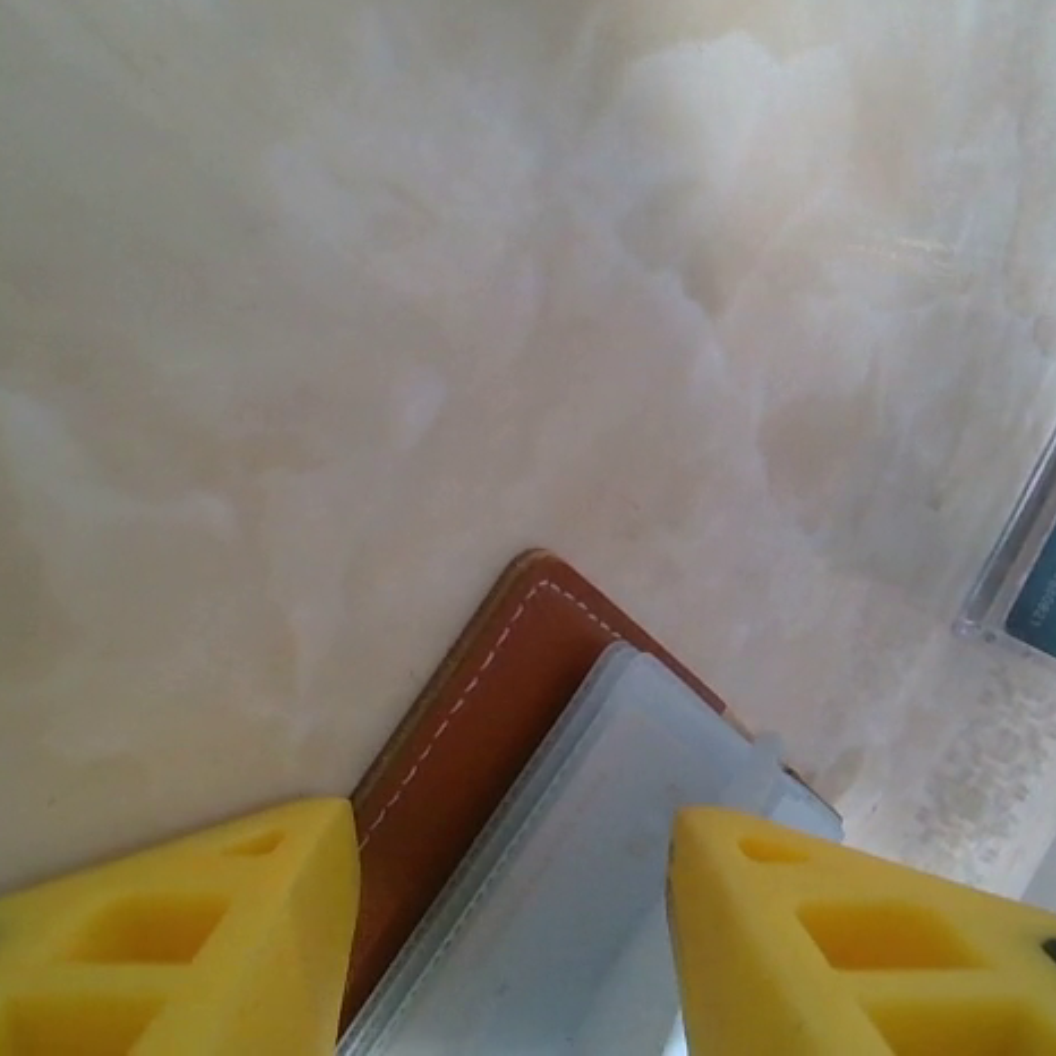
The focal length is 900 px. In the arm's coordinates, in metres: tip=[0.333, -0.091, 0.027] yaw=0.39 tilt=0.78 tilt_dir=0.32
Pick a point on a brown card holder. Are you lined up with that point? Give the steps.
Brown card holder: at (506, 680)
Where the gripper would land if lowered vertically: (479, 819)
Gap right in the picture ≈ 0.009 m
Gap up in the picture ≈ 0.011 m
Picture right, in the arm's axes = (cos(yaw), sin(yaw)) = (cos(0.39), sin(0.39)) = (0.925, 0.380)
Picture up, in the arm's axes = (-sin(yaw), cos(yaw)) = (-0.380, 0.925)
Move = gap right * picture right + gap up * picture up = 0.009 * (0.925, 0.380) + 0.011 * (-0.380, 0.925) = (0.004, 0.014) m
New position = tip + move = (0.333, -0.091) + (0.004, 0.014) = (0.337, -0.077) m
Distance to move = sqrt(0.004^2 + 0.014^2) = 0.015 m
Lined up (within 0.02 m)? 0.015 < 0.02, so yes
